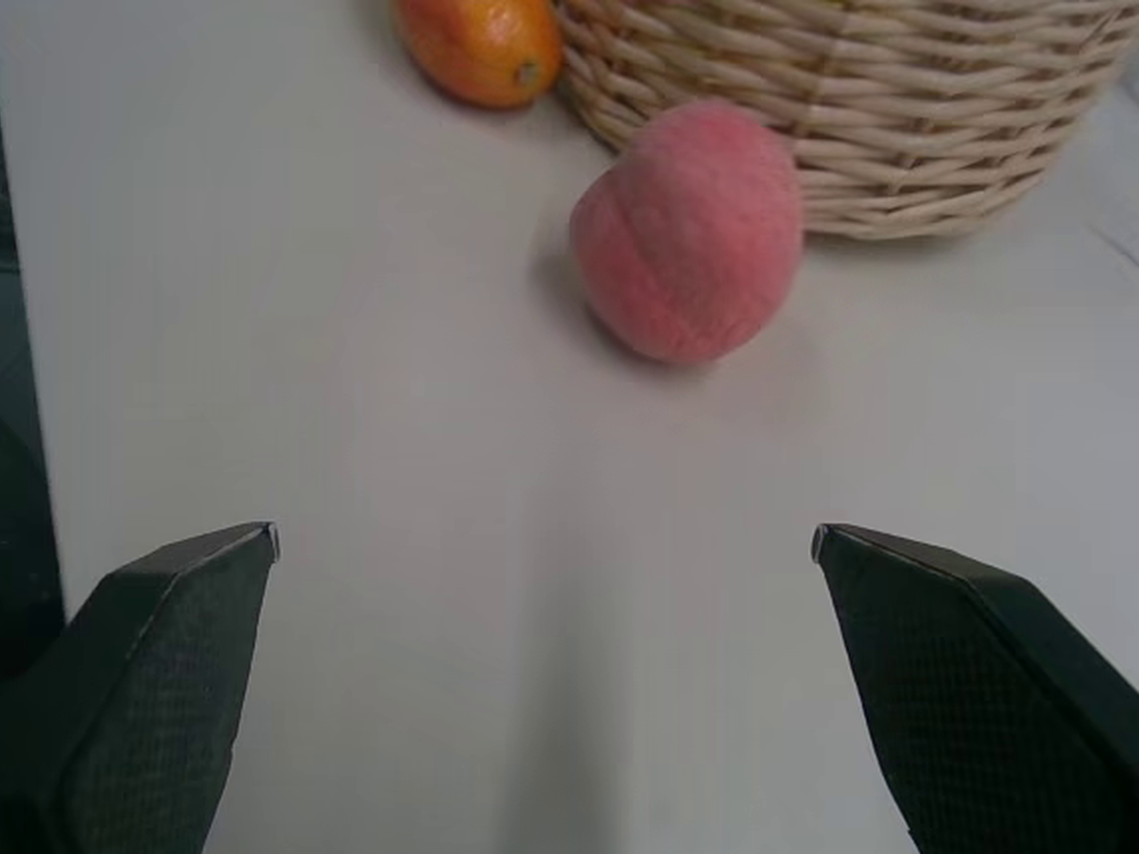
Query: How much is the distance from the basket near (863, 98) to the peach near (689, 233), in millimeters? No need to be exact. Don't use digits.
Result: Eighty-one millimetres
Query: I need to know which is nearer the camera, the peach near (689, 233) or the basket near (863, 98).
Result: The peach
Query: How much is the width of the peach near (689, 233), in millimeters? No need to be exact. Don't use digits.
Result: Sixty-two millimetres
